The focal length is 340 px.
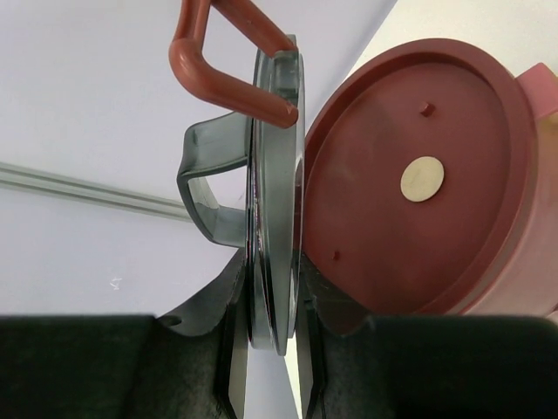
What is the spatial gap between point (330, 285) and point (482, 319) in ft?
0.218

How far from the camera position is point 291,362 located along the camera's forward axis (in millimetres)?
567

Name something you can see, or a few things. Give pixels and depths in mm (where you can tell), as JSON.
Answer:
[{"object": "grey see-through top lid", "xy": [277, 175]}, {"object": "flat red disc lid", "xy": [410, 183], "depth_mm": 154}]

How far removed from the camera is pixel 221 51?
0.529m

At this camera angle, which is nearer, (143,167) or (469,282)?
(469,282)

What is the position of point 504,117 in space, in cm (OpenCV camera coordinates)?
(8.2, -3.5, 12.3)

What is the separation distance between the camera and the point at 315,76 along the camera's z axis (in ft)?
1.962

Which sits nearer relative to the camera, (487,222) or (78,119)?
(487,222)

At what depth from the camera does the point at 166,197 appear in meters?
0.713

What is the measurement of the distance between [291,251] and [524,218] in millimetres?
79

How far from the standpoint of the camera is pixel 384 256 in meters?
0.160

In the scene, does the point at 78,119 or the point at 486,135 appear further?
the point at 78,119

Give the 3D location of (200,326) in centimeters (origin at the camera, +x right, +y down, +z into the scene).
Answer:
(-1.6, 2.3, 6.8)

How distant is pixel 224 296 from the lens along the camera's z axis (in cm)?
9.1

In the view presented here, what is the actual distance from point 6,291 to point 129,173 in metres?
0.272

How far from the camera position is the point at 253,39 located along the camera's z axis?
9.7 centimetres

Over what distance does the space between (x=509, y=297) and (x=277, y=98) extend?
11.4cm

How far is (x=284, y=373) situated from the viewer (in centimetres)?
59.7
